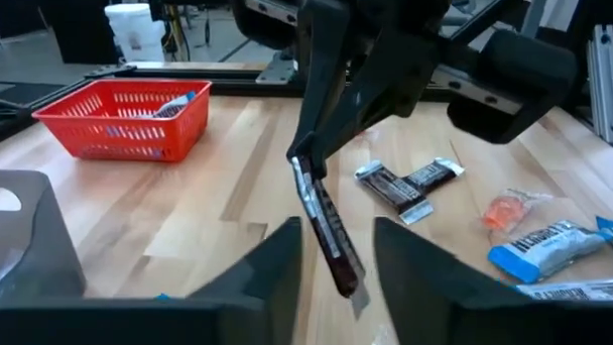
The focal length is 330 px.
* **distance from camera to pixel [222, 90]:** 511 millimetres.
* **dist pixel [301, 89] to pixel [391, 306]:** 436 millimetres.
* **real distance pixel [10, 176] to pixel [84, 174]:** 151 millimetres.
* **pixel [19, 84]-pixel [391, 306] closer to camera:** Pixel [391, 306].
